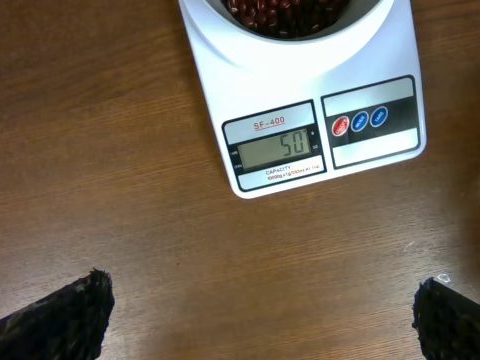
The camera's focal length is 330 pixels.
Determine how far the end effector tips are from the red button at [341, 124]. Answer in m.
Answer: My estimate: 0.170 m.
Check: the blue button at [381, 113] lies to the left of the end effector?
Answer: no
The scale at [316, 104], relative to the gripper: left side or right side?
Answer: The scale at [316, 104]? right.
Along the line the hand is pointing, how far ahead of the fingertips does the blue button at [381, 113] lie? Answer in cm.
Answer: Estimated 16.4 cm.
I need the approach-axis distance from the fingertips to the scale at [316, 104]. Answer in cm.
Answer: 16.3 cm in the pointing direction.
